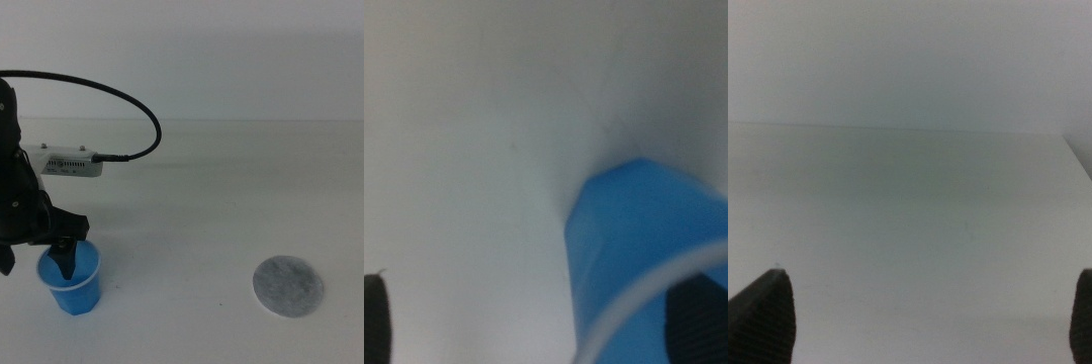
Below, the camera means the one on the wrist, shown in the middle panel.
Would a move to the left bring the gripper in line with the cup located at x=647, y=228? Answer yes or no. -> No.
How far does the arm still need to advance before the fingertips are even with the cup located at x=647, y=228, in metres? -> 0.032 m.
